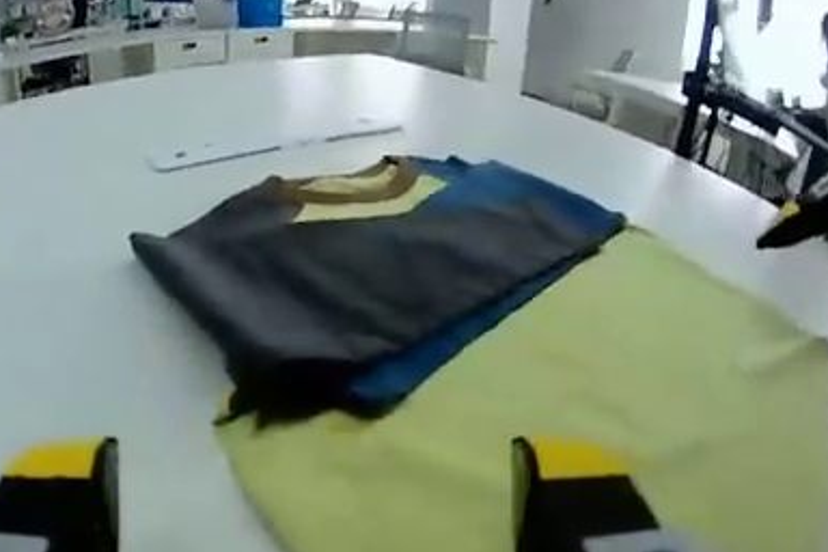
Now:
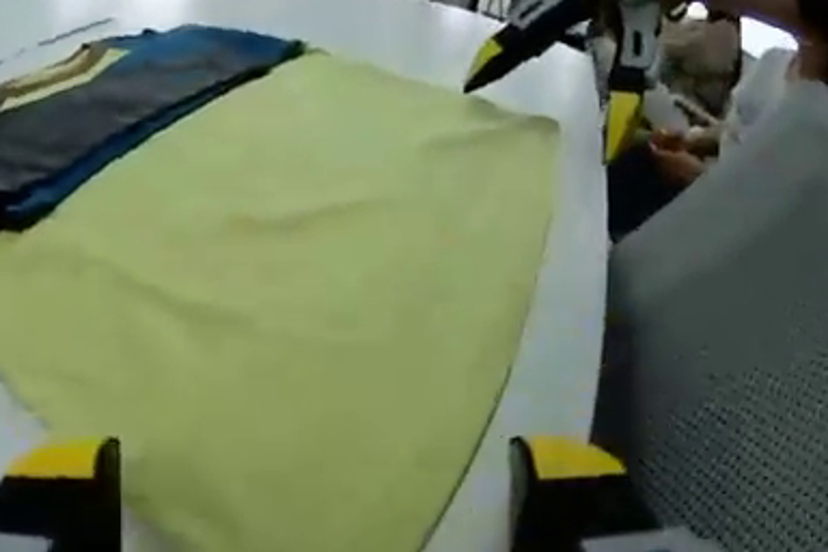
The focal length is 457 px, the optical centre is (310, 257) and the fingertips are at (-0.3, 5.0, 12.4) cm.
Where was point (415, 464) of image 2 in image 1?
out of view
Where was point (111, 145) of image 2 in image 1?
[468, 322]
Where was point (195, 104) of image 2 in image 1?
[544, 282]
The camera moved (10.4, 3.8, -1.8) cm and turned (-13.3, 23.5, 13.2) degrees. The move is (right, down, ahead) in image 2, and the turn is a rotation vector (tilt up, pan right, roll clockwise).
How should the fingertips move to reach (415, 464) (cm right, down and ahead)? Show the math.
In image 1: out of view, so can't triangulate
Depth ≈ 13.6 cm
Right of the camera ≈ 3.4 cm
Down from the camera ≈ 6.8 cm
From the fingertips = (right, down, depth) - fingertips = (3.4, 6.8, 13.6) - (-0.3, 5.0, 12.4) = (3.7, 1.8, 1.2) cm
Is that point where the fingertips would close? maybe
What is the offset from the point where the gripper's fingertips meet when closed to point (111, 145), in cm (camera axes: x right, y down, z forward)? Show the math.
In image 1: (468, 322)
Lens distortion: too large to triangulate
Depth ≈ 25.4 cm
Right of the camera ≈ -12.2 cm
Down from the camera ≈ -6.8 cm
From the fingertips = (right, down, depth) - fingertips = (-12.2, -6.8, 25.4) - (-0.3, 5.0, 12.4) = (-11.9, -11.8, 13.0) cm
Is that point where the fingertips would close? no
